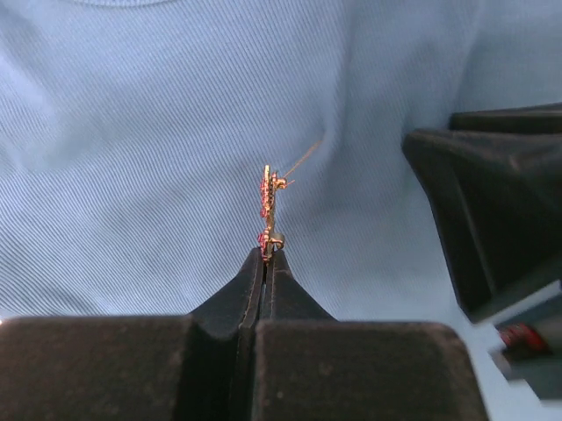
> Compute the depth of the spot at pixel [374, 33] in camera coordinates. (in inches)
5.5
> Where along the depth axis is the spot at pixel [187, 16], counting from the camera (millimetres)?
134
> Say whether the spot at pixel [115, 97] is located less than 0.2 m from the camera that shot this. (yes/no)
Yes
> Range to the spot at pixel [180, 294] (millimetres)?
186
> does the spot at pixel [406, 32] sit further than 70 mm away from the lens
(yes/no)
Yes
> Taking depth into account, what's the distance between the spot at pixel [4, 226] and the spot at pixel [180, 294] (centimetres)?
9.0
